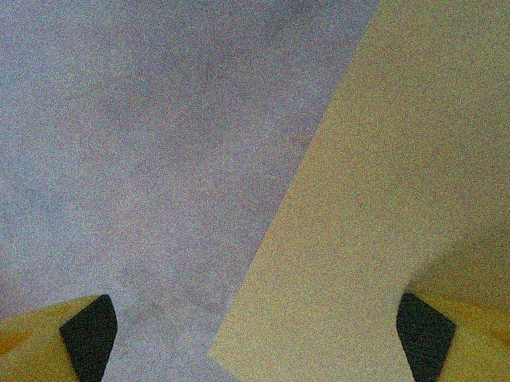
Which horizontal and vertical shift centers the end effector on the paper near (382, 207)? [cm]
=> 3.4 cm right, 3.1 cm up
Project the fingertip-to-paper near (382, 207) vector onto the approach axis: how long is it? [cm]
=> roughly 0.6 cm
